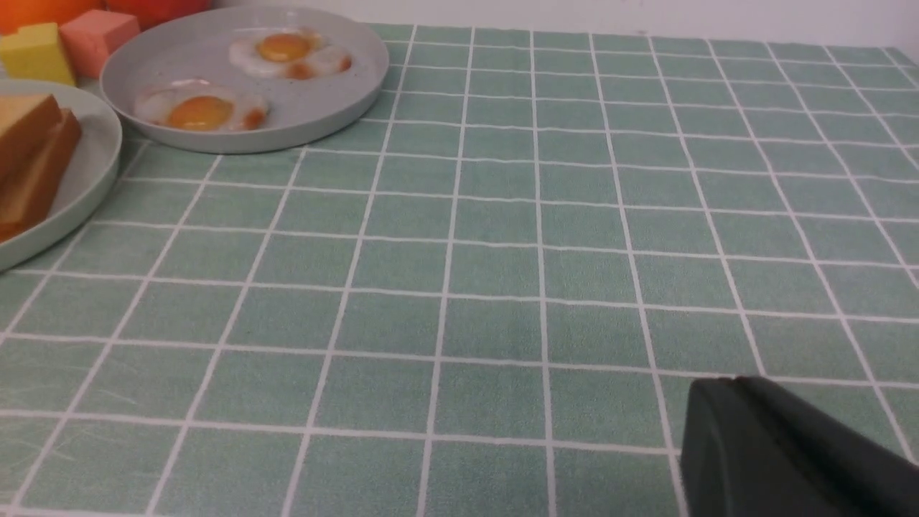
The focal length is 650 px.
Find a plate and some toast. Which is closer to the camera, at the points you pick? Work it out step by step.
Plate: at (180, 52), depth ~ 47.3 cm
Toast: at (30, 185), depth ~ 33.6 cm
Compare the depths: 33.6 < 47.3
Closer to the camera: toast
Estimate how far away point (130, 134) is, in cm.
40.9
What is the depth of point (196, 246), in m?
0.336
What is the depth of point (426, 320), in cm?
30.4
